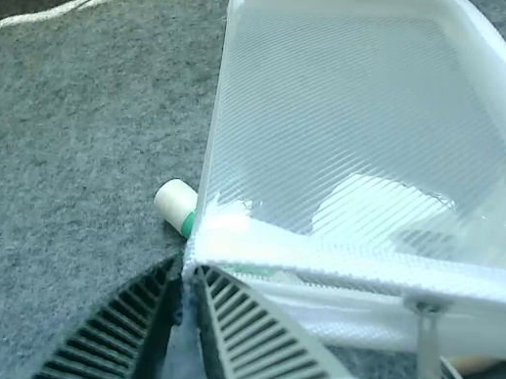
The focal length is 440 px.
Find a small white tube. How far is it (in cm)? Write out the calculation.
Location: (174, 201)
Edges: (166, 221), (194, 190)
Apparent size = sqrt((194 - 166)^2 + (221 - 190)^2) = 42 px
Actual size ≈ 1.9 cm
Distance = focal length * actual size / apparent size = 440 * 1.9 / 42 = 19.9 cm
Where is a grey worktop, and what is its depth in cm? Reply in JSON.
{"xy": [13, 158], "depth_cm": 27.1}
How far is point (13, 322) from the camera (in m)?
0.214
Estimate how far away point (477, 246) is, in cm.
17.3
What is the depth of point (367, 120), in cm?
21.2
